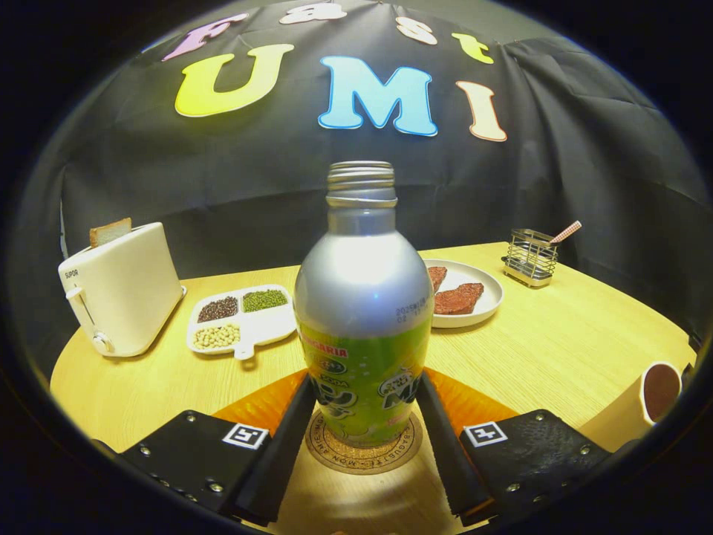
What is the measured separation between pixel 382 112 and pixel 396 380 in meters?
0.68

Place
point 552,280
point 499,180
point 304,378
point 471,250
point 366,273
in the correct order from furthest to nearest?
point 499,180 > point 471,250 > point 552,280 > point 304,378 > point 366,273

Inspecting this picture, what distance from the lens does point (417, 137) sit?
0.58 m

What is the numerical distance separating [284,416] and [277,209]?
1.694 feet

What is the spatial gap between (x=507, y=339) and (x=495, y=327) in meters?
0.03

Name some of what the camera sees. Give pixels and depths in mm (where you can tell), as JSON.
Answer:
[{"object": "white divided tray", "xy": [241, 318], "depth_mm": 281}, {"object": "white plate", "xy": [492, 294], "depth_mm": 318}, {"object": "round cork coaster", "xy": [363, 452], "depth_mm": 115}, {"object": "light wooden table", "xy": [552, 349], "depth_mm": 208}, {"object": "pale cup", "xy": [649, 401]}, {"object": "small wire holder", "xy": [532, 258]}]

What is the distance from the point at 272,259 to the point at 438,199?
0.50m

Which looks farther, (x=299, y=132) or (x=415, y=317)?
(x=299, y=132)

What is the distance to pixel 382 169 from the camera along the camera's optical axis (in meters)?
0.09

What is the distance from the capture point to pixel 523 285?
1.220ft

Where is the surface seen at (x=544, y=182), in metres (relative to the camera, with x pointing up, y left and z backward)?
(0.412, -0.758, -0.713)

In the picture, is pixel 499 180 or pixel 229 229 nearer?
pixel 229 229

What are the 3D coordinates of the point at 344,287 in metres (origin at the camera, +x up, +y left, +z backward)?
(-0.008, 0.004, -0.083)

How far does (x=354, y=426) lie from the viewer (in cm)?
10.8

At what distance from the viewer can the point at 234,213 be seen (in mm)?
491

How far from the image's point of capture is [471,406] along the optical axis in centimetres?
8.6

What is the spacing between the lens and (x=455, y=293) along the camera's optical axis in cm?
32.0

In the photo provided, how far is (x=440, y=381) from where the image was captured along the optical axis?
0.377 feet
